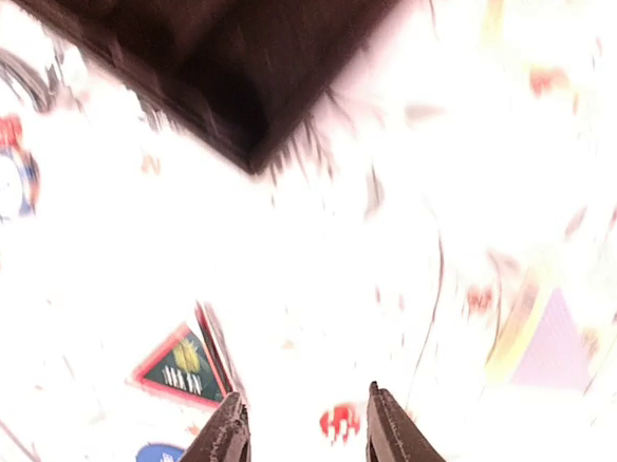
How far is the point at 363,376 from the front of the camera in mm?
163

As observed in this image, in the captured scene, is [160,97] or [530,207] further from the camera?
[530,207]

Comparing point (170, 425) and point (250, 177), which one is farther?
point (170, 425)

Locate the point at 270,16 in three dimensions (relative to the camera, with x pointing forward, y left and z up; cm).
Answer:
(12.3, 1.4, 8.4)

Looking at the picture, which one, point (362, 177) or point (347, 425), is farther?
point (347, 425)

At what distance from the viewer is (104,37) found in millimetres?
100

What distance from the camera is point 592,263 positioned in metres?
0.153

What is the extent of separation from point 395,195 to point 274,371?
99 millimetres

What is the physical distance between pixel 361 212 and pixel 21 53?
0.195 metres

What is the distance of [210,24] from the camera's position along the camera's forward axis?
123 mm

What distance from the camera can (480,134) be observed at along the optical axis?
0.463ft

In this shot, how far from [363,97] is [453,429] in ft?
0.592

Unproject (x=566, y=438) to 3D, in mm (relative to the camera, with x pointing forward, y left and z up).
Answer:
(177, -180, -145)

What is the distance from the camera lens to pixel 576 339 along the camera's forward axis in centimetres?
13.9

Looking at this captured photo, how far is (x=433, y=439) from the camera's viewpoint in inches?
6.80

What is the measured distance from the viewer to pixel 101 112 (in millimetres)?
139

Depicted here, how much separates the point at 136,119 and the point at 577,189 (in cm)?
21.2

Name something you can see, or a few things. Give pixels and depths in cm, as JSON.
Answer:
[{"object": "small red die", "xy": [340, 422], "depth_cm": 16.9}]
